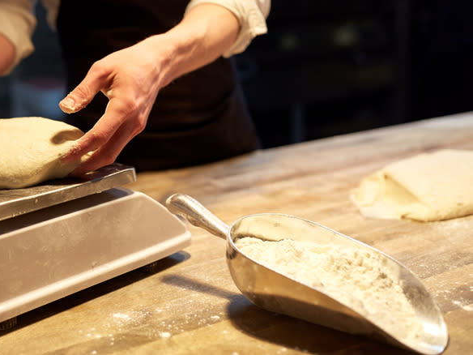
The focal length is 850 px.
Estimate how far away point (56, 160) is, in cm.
96.6
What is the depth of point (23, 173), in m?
0.956
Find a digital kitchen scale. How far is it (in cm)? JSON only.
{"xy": [11, 240], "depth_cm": 92.4}
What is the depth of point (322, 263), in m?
0.926
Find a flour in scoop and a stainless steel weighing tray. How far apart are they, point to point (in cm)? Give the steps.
Flour in scoop: at (342, 279), depth ≈ 90.3 cm
Stainless steel weighing tray: at (5, 198), depth ≈ 92.2 cm
Offset in the image plane ≈ 37.1 cm
Depth offset = 92.2 - 90.3 = 1.9 cm
Total distance = √(offset in the image plane² + depth offset²) = √(37.1² + 1.9²) = 37.1 cm
